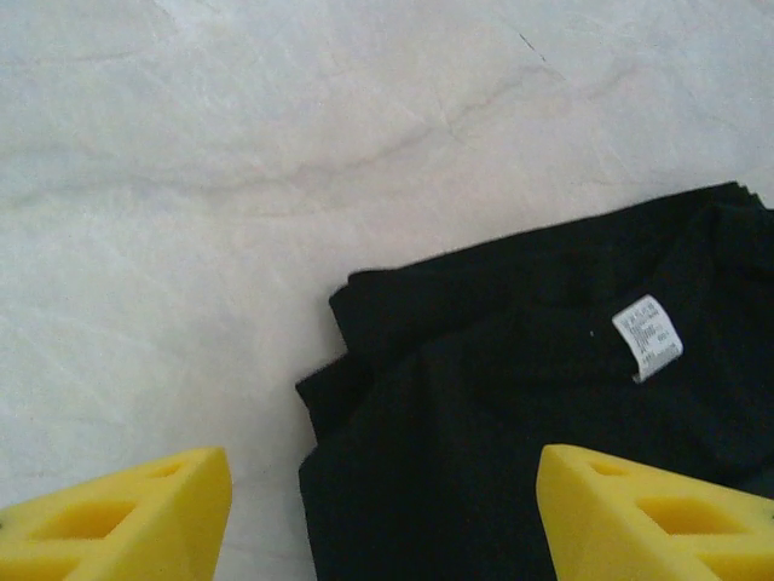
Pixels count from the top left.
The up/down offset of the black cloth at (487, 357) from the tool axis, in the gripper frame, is 0.8 inches down.
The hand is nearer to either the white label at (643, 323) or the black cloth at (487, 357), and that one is the black cloth.
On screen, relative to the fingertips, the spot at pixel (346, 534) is lower.
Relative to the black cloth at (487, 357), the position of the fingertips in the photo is lower.
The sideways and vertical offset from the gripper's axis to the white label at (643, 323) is 4.1 inches right and 0.8 inches down.
